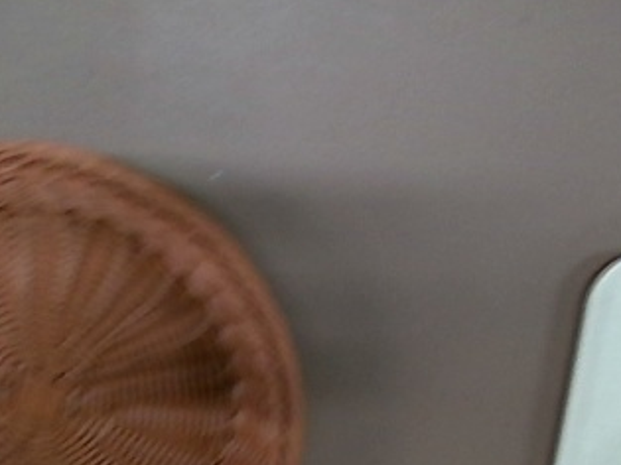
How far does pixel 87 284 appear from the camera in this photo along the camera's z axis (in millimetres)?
421

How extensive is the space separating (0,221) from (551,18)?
0.316 metres

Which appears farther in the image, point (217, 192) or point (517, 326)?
point (517, 326)

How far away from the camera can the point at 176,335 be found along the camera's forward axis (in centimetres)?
42.8

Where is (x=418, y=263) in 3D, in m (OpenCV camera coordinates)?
(0.063, 0.019, 0.450)

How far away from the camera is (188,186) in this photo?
429mm

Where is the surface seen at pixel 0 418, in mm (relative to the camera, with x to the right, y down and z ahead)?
(-182, 109, 430)

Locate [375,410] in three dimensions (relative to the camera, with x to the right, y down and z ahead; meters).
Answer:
(0.040, 0.110, 0.464)

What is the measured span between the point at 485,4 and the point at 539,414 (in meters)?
0.244

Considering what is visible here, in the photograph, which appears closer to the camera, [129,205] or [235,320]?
[129,205]

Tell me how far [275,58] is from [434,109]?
0.092 meters

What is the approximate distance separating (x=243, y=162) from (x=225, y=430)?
15.6 centimetres

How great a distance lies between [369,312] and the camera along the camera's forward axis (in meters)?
0.452

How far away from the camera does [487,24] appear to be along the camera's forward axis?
17.00 inches

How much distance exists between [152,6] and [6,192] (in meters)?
0.123

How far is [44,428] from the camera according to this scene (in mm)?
432

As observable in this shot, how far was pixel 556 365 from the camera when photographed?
1.545ft

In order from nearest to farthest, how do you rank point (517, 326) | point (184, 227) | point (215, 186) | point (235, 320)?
1. point (184, 227)
2. point (235, 320)
3. point (215, 186)
4. point (517, 326)

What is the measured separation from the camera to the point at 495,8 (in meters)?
0.431

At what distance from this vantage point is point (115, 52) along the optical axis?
1.360ft

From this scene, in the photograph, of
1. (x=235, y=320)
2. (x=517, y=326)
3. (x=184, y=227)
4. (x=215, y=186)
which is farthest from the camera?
(x=517, y=326)

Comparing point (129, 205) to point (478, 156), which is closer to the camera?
point (129, 205)

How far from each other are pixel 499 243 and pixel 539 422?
0.120m
